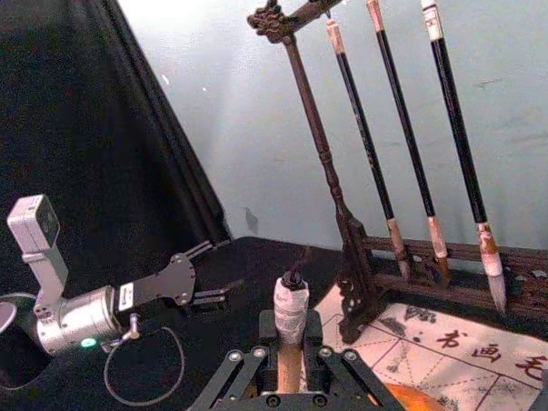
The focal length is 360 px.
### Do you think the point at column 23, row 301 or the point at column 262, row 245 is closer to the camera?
point at column 23, row 301

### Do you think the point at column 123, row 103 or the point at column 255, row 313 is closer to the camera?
point at column 255, row 313

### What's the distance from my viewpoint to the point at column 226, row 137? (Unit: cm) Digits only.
80.0

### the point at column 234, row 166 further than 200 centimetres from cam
No.

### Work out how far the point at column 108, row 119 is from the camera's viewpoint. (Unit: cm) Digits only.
90.5

